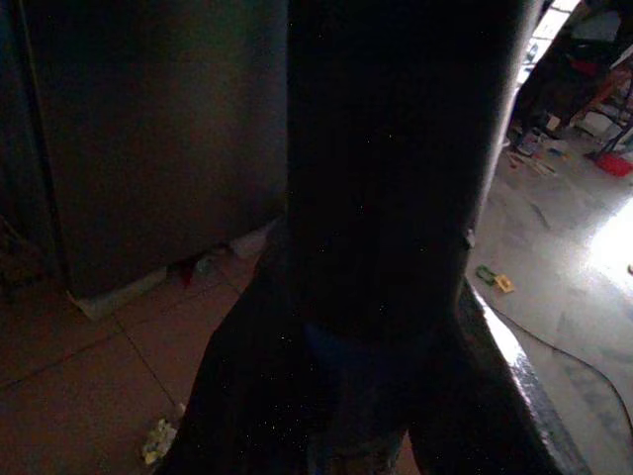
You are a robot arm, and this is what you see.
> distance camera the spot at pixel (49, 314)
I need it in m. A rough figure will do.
0.87 metres.
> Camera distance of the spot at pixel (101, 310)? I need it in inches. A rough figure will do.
35 inches.
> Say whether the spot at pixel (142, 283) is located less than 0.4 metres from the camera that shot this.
No.
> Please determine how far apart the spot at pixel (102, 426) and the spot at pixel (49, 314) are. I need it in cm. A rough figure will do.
29 centimetres.
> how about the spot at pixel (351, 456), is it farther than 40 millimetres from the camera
Yes.
